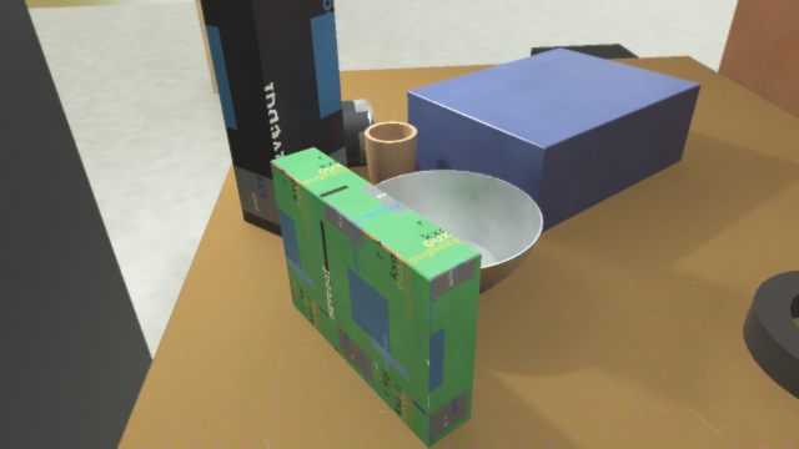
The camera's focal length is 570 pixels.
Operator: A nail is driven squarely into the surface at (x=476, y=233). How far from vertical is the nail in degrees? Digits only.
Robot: 50
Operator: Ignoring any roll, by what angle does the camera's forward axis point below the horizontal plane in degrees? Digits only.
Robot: 32
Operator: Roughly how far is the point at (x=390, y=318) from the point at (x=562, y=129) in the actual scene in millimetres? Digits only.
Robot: 248
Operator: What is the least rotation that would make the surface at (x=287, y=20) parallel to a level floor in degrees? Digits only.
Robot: 90
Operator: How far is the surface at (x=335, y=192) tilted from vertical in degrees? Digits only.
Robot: 90
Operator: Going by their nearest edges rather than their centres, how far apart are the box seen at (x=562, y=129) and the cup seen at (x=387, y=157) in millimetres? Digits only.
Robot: 16
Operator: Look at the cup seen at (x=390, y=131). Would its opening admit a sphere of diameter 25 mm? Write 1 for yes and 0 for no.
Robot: 1
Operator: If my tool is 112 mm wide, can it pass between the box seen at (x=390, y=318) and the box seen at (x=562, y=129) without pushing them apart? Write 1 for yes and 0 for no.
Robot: 1
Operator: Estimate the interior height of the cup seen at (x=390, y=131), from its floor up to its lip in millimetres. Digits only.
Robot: 50
